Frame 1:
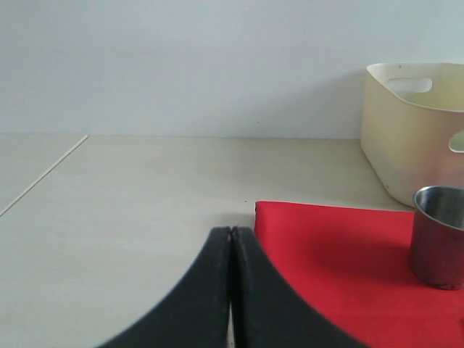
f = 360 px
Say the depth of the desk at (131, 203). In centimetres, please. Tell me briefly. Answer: About 51.0 cm from the camera.
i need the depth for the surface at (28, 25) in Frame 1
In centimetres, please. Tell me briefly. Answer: Maybe 64.7 cm.
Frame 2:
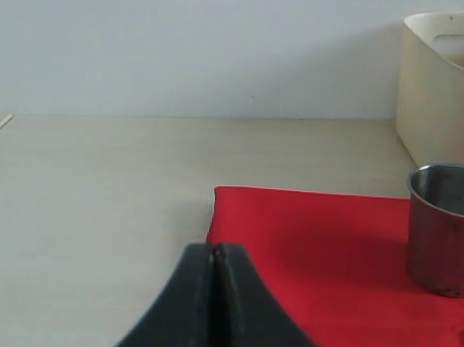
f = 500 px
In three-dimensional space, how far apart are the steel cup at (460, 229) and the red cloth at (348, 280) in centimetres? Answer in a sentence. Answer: It comes to 8.9 cm.
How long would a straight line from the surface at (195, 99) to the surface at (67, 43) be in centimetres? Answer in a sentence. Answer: It's about 17.7 cm.
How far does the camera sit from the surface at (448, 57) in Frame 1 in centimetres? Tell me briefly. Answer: Roughly 60.9 cm.
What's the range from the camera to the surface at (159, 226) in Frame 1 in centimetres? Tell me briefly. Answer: Approximately 46.2 cm.
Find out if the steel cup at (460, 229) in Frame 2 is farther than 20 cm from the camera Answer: yep
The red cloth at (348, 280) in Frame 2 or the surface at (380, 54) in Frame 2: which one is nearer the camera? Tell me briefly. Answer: Closer: the red cloth at (348, 280) in Frame 2
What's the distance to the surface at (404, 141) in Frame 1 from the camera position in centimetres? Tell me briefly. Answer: Estimated at 46.9 cm.
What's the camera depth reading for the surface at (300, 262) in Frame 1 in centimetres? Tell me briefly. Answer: Somewhere near 38.8 cm.
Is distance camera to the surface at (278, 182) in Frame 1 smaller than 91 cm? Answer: yep
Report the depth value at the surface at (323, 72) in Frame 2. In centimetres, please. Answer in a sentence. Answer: The camera is 62.9 cm from the surface at (323, 72) in Frame 2.
